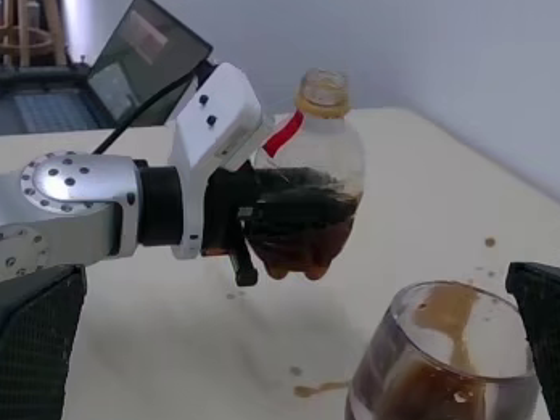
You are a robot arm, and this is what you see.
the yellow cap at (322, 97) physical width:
3.0 cm.
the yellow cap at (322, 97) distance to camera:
37.3 cm.
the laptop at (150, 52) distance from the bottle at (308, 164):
71.3 cm.
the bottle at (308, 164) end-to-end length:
12.8 cm.
